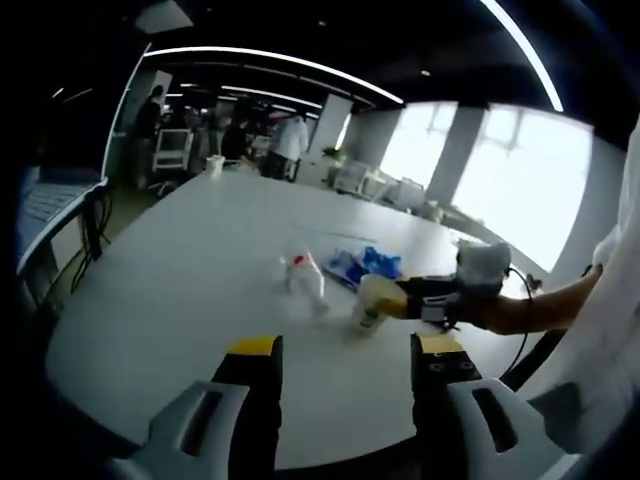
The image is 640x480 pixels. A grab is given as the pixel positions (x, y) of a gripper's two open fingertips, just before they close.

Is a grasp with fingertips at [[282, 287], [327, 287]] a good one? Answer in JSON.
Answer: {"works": true}

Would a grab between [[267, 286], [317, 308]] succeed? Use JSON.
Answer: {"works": false, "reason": "finger_hits_object"}

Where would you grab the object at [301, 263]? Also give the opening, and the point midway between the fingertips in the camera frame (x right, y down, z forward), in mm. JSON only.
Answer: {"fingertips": [[280, 271], [325, 290]], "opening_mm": 85, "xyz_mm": [-67, 59, 362]}

